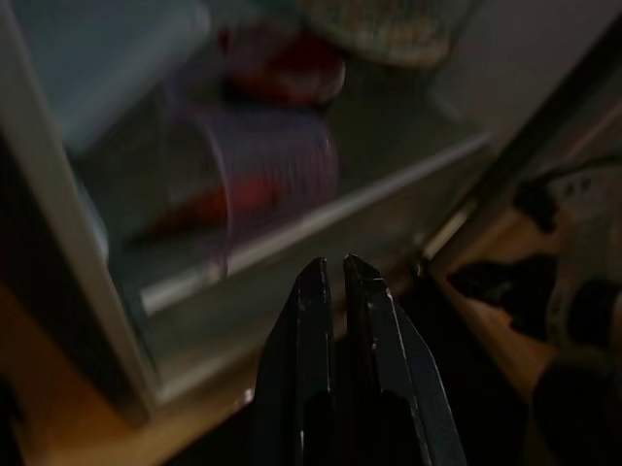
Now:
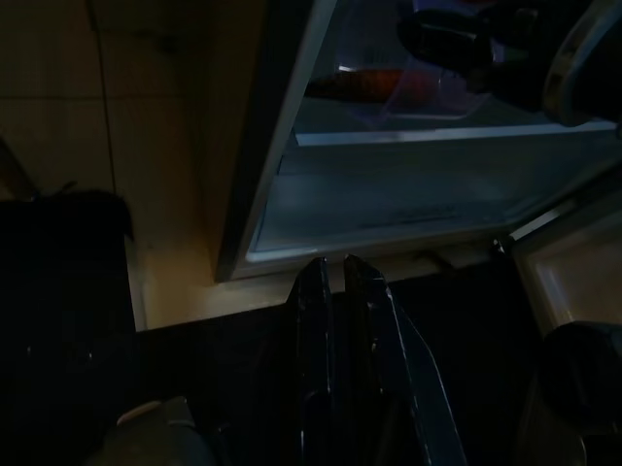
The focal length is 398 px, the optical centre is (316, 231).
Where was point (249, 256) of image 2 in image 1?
[159, 393]
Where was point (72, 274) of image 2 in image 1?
out of view
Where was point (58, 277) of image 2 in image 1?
out of view
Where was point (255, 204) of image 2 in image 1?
[128, 370]
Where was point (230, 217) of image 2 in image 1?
[108, 391]
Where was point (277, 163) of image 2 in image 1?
[130, 331]
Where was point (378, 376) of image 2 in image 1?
on the gripper
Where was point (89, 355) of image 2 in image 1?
out of view
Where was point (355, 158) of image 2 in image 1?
[222, 282]
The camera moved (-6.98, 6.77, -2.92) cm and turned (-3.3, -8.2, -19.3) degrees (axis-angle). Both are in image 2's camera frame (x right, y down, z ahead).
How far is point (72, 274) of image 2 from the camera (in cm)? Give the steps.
In image 1: out of view, so can't triangulate
Depth ≈ 49.9 cm
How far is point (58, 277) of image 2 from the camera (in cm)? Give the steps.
In image 1: out of view, so can't triangulate
Depth ≈ 49.3 cm
